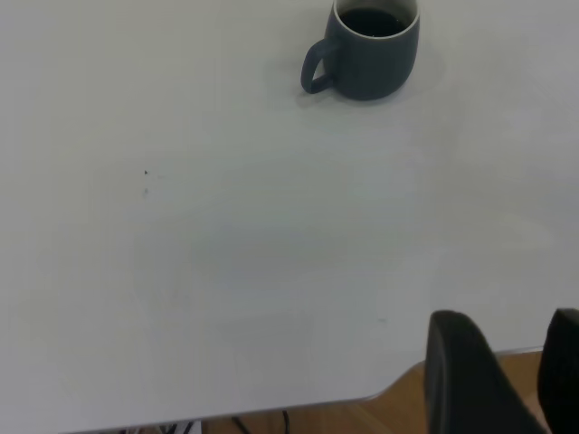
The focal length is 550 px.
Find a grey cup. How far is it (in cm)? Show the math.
Pixel: (370, 47)
Edges: (308, 50), (416, 50)
Size in pixels = 416 - 308 = 108 px
True size ≈ 10.3 cm
Depth = focal length * true size / size in pixels = 550 * 10.3 / 108 = 52.5 cm
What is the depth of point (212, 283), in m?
0.490
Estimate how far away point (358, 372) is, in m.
0.454
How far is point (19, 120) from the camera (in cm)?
56.9
